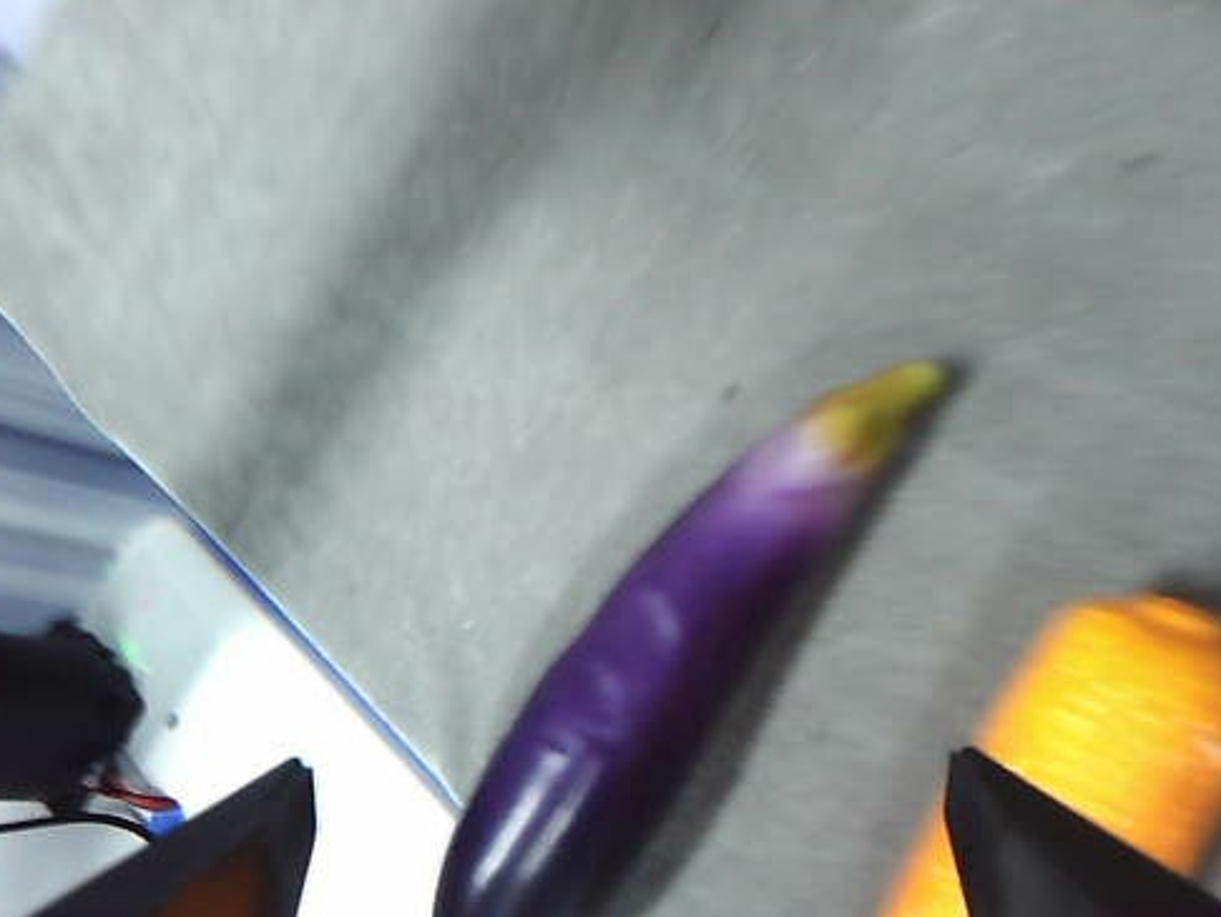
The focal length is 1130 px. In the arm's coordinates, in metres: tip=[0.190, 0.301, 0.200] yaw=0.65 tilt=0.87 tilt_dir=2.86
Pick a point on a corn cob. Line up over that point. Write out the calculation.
Corn cob: pixel (1131, 734)
Spot straight below the gripper: (1066, 829)
Offset right in the picture ≈ 0.023 m
Offset up in the picture ≈ 0.017 m
Picture right, in the arm's axes = (cos(yaw), sin(yaw)) = (cos(0.65), sin(0.65)) = (0.796, 0.605)
Picture up, in the arm's axes = (-sin(yaw), cos(yaw)) = (-0.605, 0.796)
Move = offset right * picture right + offset up * picture up = 0.023 * (0.796, 0.605) + 0.017 * (-0.605, 0.796) = (0.008, 0.027) m
Target = tip + move = (0.190, 0.301) + (0.008, 0.027) = (0.198, 0.328) m
Distance to move = sqrt(0.008^2 + 0.027^2) = 0.028 m
Lined up to begin with (within 0.02 m)? 0.028 >= 0.02, so no
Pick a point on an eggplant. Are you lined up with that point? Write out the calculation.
Eggplant: pixel (662, 684)
Spot straight below the gripper: (1066, 829)
Offset right in the picture ≈ -0.085 m
Offset up in the picture ≈ 0.035 m
Picture right, in the arm's axes = (cos(yaw), sin(yaw)) = (cos(0.65), sin(0.65)) = (0.796, 0.605)
Picture up, in the arm's axes = (-sin(yaw), cos(yaw)) = (-0.605, 0.796)
Move = offset right * picture right + offset up * picture up = -0.085 * (0.796, 0.605) + 0.035 * (-0.605, 0.796) = (-0.089, -0.024) m
Target = tip + move = (0.190, 0.301) + (-0.089, -0.024) = (0.101, 0.277) m
Distance to move = sqrt((-0.089)^2 + (-0.024)^2) = 0.092 m
Lined up (within 0.02 m)? 0.092 >= 0.02, so no
